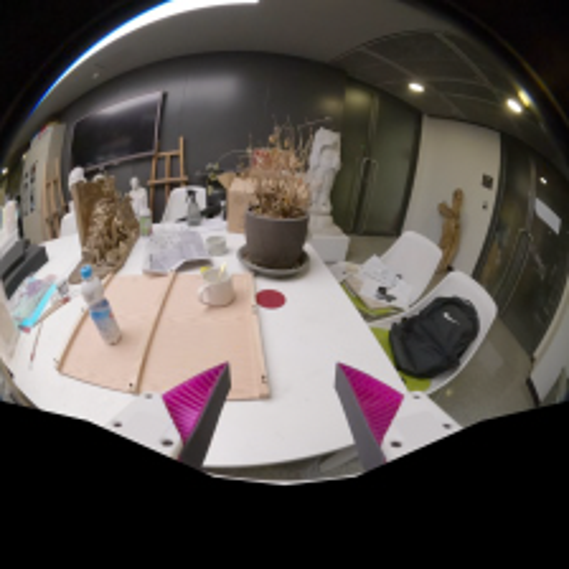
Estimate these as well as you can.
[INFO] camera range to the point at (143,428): 62 millimeters
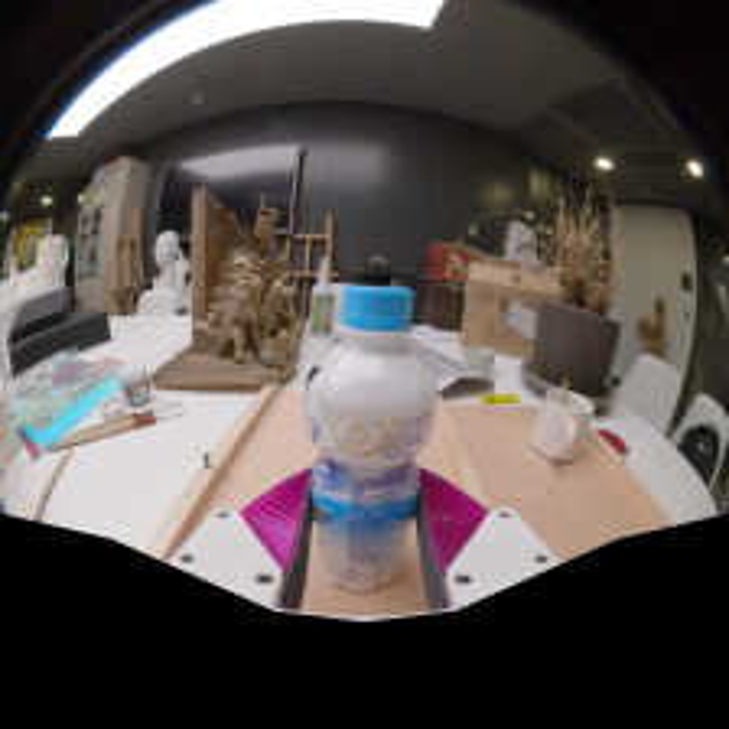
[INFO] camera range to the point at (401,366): 104 millimeters
